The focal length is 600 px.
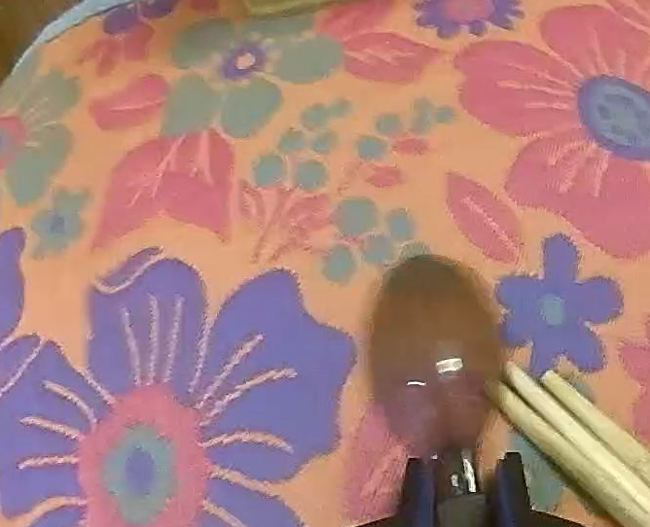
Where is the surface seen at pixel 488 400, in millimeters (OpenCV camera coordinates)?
(37, 31, 129)

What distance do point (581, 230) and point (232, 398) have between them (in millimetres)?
101

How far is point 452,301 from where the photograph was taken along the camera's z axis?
14.0 cm

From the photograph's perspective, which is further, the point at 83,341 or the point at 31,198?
the point at 31,198

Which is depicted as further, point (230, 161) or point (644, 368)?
point (230, 161)

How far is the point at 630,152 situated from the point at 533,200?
36 mm

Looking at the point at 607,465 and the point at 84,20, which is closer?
the point at 607,465

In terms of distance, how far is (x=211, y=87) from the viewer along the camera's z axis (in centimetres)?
21.2

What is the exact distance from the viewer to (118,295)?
0.172 m

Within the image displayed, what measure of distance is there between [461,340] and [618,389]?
0.129ft

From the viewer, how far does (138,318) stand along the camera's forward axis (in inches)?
6.54

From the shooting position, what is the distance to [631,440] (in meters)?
0.117

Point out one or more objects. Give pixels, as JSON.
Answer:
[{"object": "dark clear spoon", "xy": [434, 347]}]

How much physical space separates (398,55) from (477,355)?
11.7 centimetres

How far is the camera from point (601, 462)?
0.115 m

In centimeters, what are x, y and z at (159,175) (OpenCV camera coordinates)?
(-5.6, -3.0, 19.4)

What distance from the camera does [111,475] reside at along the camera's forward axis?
14.4 cm

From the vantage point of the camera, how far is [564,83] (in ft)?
0.587
